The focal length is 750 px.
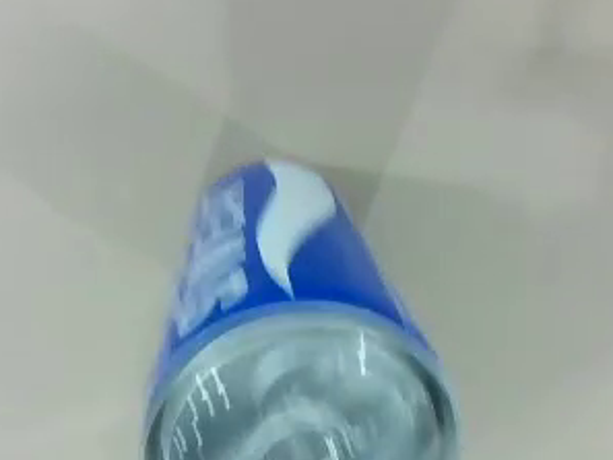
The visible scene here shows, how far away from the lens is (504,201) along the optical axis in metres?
0.239

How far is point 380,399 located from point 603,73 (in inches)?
6.41

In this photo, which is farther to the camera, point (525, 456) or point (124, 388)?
point (525, 456)

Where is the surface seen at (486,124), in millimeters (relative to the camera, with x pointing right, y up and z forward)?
(57, 34, 231)

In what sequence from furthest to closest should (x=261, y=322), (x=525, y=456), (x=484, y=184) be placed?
(x=525, y=456), (x=484, y=184), (x=261, y=322)

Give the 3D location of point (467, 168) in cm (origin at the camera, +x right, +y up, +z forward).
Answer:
(5.1, 2.0, 23.5)

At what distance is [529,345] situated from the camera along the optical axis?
0.254 meters

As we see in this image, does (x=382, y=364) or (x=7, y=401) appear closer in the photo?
(x=382, y=364)

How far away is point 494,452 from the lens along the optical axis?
0.265 metres

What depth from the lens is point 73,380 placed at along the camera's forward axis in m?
0.243

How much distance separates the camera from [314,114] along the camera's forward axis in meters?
0.226

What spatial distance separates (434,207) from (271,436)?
137 mm

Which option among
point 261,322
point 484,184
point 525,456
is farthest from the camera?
point 525,456

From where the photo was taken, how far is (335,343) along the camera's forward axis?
0.375 ft

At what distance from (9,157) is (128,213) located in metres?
0.043

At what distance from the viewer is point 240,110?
22.4cm

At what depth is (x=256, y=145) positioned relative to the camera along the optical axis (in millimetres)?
227

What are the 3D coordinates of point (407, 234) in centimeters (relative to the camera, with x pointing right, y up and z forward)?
(3.3, -0.1, 23.9)

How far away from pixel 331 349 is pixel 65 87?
5.65 inches

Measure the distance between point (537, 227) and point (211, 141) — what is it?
111 mm

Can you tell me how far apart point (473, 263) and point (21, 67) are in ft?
0.518

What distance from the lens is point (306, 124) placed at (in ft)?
0.744
